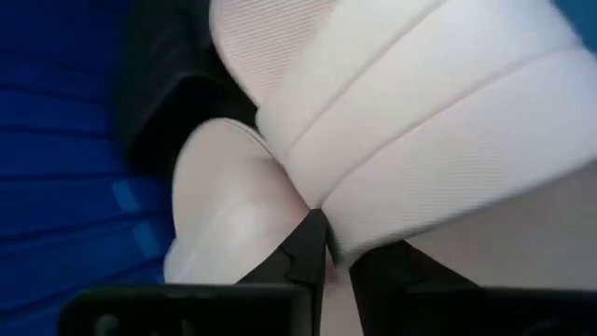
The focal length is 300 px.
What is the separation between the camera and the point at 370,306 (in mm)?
69

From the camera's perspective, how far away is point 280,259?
68 mm

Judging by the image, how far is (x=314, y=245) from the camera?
7.5 centimetres

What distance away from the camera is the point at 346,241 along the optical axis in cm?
8.8

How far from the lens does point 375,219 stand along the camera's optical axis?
0.090 m

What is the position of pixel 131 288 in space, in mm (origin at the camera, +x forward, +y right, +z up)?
(35, -20, -14)

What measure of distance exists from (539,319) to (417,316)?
0.66 inches

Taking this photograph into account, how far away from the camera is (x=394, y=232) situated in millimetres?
87

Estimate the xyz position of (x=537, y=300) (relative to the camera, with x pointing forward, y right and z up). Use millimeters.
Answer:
(35, 28, -15)

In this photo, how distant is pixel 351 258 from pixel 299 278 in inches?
1.09

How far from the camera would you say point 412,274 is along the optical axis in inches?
2.41

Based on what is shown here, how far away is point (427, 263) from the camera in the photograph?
6.7 centimetres

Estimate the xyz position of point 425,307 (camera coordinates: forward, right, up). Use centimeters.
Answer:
(4.5, 1.9, -2.1)

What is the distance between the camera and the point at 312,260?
2.67 inches
